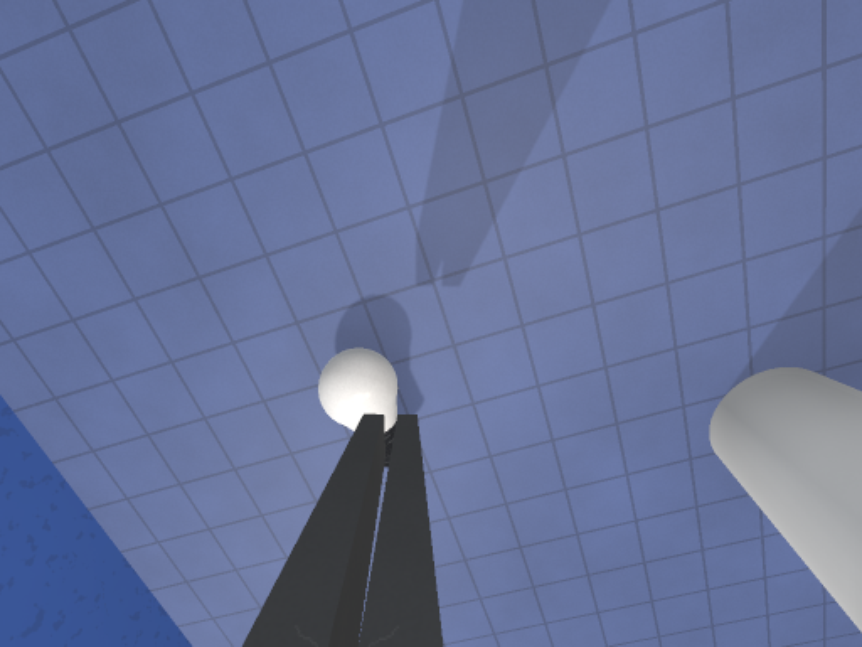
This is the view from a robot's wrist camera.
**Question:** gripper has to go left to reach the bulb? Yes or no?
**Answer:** yes

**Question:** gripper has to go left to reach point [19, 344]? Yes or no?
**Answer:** yes

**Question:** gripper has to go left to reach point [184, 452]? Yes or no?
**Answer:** yes

